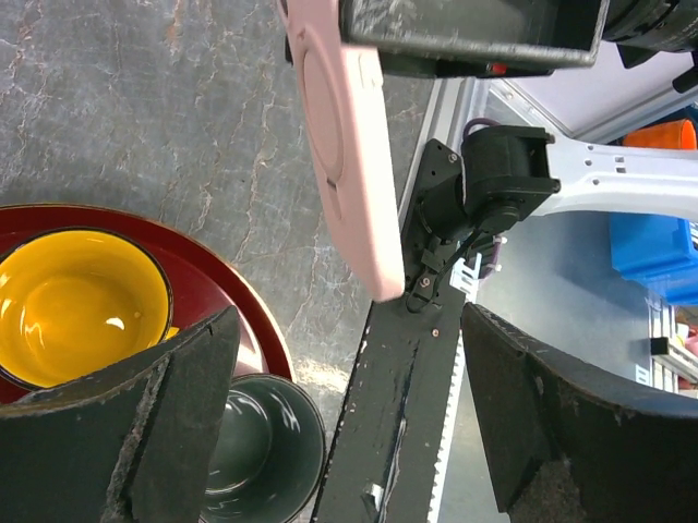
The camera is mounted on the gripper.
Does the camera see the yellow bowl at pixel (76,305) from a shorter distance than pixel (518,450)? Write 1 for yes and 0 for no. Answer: 0
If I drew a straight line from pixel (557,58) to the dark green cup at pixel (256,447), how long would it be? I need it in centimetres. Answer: 31.0
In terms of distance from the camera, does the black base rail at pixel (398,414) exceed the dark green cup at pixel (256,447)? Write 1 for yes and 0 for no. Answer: 1
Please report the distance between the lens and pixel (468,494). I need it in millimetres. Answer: 427
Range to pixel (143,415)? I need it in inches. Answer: 3.2
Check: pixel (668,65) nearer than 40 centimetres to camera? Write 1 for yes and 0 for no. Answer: 0
